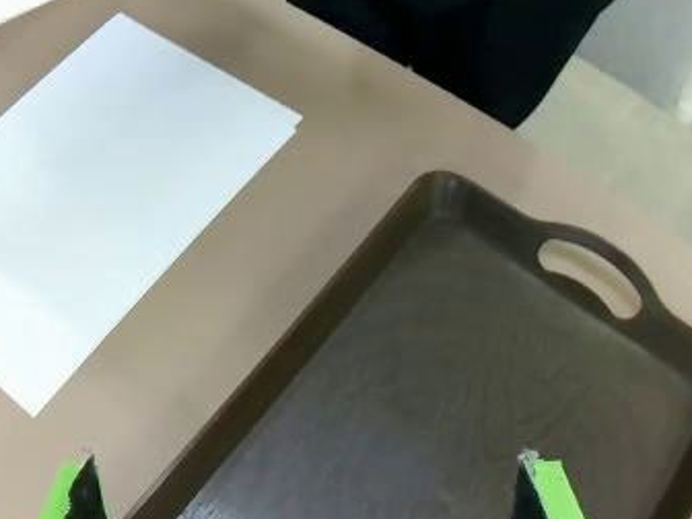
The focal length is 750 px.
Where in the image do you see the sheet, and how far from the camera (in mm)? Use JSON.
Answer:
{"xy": [87, 202], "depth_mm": 492}

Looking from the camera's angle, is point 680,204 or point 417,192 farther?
point 680,204

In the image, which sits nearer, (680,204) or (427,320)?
(427,320)

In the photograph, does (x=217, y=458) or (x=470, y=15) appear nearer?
(x=217, y=458)

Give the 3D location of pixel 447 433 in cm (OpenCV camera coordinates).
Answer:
(6.2, 10.4, 43.9)

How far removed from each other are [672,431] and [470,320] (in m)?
0.15

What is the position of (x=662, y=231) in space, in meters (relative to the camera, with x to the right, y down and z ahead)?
(0.224, -0.019, 0.501)

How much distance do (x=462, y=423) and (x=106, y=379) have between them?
218 mm

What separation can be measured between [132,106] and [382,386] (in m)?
0.27

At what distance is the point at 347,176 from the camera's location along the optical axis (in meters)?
0.51

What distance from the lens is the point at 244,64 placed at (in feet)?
1.82

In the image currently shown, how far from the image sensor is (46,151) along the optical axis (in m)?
0.51

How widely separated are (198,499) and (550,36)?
20.20 inches

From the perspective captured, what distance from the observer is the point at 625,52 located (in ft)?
5.53

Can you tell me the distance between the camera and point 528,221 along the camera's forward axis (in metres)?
0.48

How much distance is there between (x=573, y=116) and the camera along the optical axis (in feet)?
5.24

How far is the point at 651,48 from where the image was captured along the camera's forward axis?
168.8 cm

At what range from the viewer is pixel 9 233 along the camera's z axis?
18.86 inches
